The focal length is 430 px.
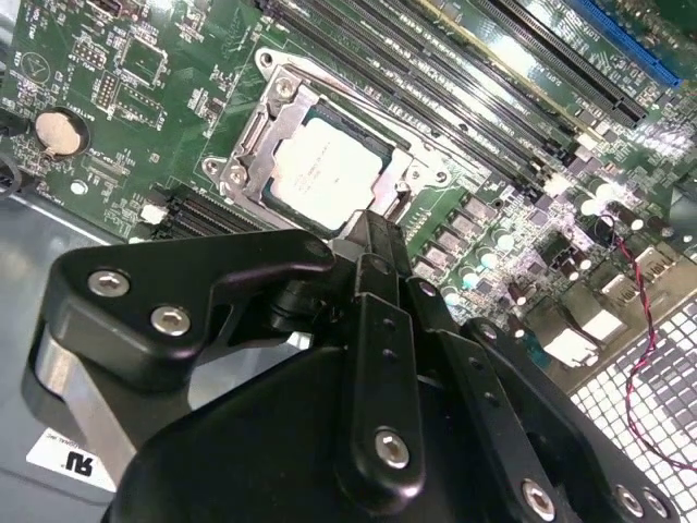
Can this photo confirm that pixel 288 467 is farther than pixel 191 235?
No

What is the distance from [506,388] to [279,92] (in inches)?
5.84

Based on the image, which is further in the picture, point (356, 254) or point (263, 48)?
point (263, 48)

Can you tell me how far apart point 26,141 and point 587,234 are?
0.923 feet

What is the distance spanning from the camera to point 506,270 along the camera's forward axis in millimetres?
232

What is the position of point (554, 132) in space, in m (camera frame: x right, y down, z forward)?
(0.094, -0.057, 0.193)

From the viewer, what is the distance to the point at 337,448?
65mm

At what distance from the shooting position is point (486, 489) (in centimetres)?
6.7

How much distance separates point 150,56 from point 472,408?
19.1 cm

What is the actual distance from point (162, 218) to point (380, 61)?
0.124 metres

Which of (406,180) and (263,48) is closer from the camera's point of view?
(263,48)

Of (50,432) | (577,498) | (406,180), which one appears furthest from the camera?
(406,180)

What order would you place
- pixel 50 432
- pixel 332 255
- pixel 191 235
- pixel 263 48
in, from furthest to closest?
pixel 191 235
pixel 263 48
pixel 50 432
pixel 332 255

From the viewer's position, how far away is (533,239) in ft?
0.729

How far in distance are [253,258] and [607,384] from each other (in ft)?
0.643

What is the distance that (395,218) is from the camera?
8.33 inches

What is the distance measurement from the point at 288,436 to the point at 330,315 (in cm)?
4.8

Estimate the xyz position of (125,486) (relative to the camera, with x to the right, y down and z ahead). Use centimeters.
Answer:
(-2.7, 2.8, 5.2)

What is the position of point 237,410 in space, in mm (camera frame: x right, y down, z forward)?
(-17, 23, 66)

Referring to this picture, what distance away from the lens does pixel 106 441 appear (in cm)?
6.5

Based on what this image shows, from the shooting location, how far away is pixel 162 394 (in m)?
0.070

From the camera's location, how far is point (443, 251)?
22.1 centimetres

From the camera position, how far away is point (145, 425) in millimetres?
64
